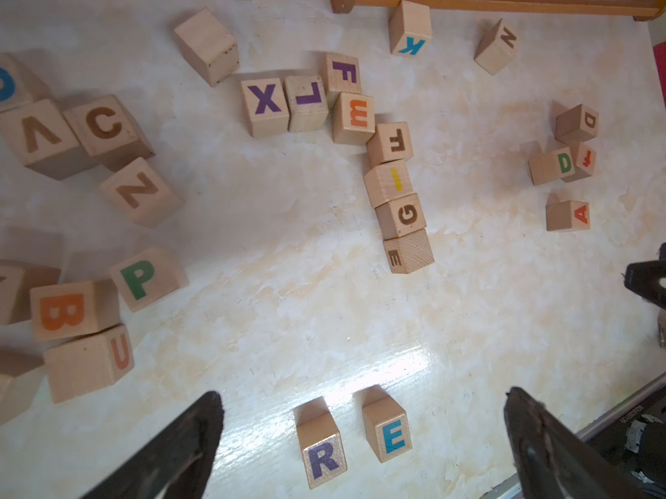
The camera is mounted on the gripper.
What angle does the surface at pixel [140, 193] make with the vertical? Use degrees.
89

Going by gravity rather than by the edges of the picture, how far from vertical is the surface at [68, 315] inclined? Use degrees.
89

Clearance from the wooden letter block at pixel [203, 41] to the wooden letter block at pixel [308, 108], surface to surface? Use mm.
38

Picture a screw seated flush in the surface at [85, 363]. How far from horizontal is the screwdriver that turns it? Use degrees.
89

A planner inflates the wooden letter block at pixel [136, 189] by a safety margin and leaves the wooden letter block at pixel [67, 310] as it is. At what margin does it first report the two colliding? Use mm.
37

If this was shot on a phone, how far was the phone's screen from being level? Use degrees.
14

